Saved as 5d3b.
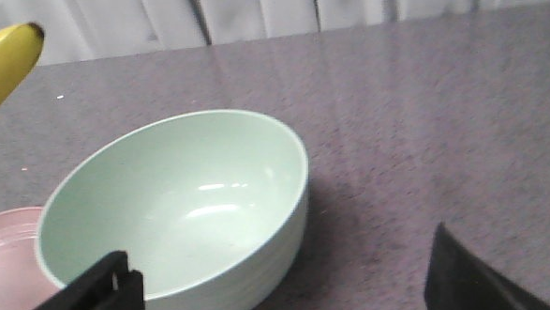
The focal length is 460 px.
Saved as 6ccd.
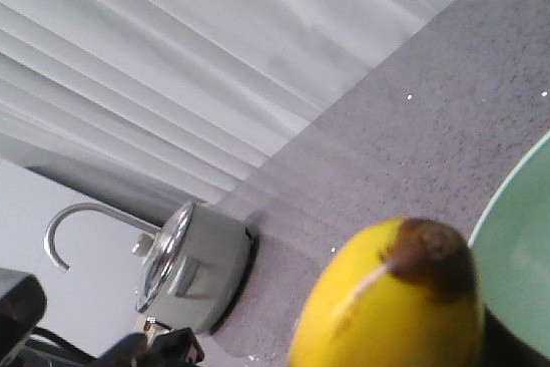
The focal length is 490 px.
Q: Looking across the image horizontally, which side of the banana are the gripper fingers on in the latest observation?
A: Left
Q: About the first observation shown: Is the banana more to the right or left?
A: Left
